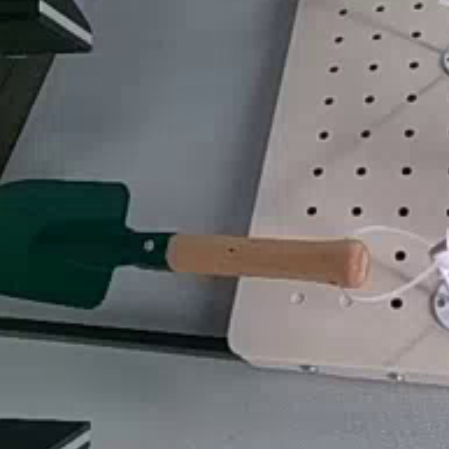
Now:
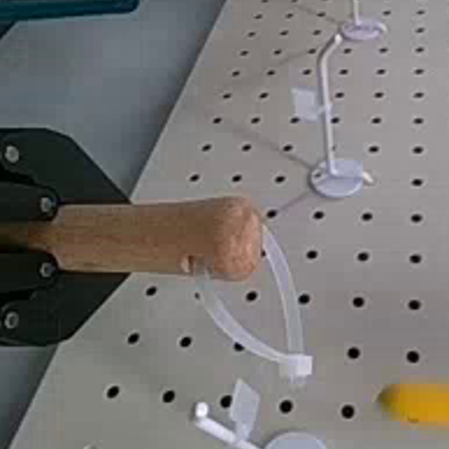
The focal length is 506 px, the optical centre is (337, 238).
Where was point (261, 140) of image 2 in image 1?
[390, 29]
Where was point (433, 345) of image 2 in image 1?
out of view
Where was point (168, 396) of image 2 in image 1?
hidden
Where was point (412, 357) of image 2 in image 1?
out of view
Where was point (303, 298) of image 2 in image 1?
out of view
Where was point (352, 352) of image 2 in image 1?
out of view
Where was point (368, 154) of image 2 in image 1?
out of view
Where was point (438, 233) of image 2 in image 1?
out of view
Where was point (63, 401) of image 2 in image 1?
hidden
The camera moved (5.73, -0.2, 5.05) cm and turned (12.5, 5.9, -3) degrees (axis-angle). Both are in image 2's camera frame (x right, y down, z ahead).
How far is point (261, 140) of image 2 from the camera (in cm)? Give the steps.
Match in image 1: (390, 29)
Lens distortion: small
Corrected for the turn = (390, 29) rotated by (-12.5, -5.9, 3) degrees = (343, 152)
Parallax in x = 343 - 261 = 82 px
Pixels from centre = 343 - 337 = 6 px
Depth = (focal length * move right - pixels from centre * move ahead) / parallax = (506 * 5.73 - 6 * 5.05) / 82 = (2899.38 - 30.3) / 82 = 2869.08 / 82 = 35.0 cm
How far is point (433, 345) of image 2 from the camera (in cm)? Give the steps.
Match in image 1: out of view, so can't triangulate
Depth ~ 24.8 cm
